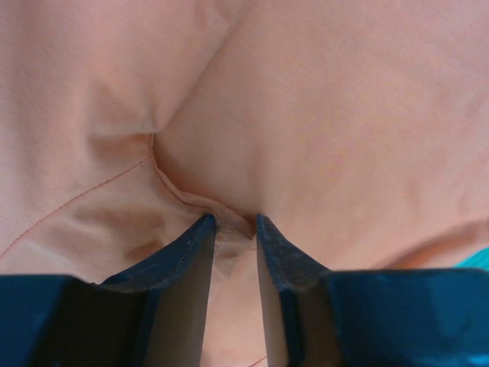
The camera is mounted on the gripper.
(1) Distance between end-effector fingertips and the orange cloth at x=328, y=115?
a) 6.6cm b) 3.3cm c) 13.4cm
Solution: a
